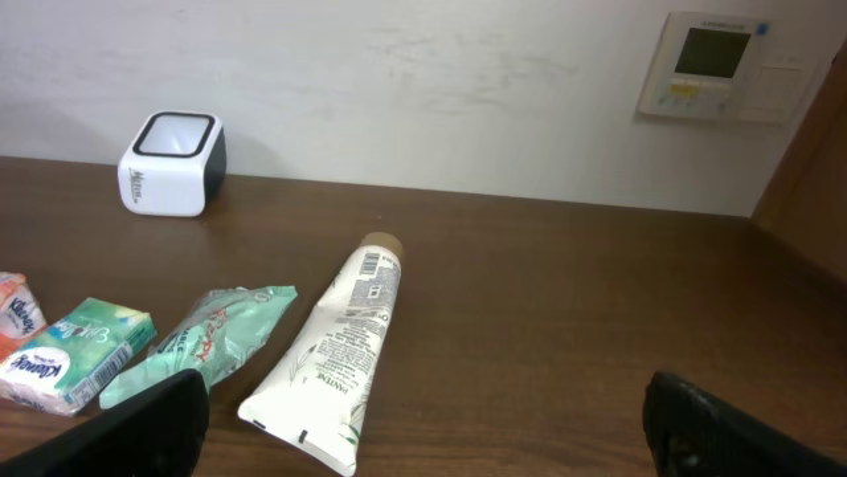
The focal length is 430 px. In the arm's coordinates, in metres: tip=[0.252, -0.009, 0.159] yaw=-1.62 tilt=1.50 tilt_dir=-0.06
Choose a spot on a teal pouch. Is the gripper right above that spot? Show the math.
Teal pouch: at (221, 333)
Where the gripper would land: below the image
Error right in the image ≈ -0.121 m
Error up in the image ≈ 0.152 m
Image right, in the arm's axes = (cos(yaw), sin(yaw)) = (cos(-1.62), sin(-1.62)) = (-0.049, -0.999)
Image up, in the arm's axes = (-sin(yaw), cos(yaw)) = (0.999, -0.049)
Move = error right × image right + error up × image up = -0.121 × (-0.049, -0.999) + 0.152 × (0.999, -0.049) = (0.158, 0.113) m
Target = tip + move = (0.252, -0.009) + (0.158, 0.113) = (0.410, 0.104) m
Distance to move = √(0.158² + 0.113²) = 0.194 m
Lined up (within 0.02 m)? 0.194 ≥ 0.02, so no
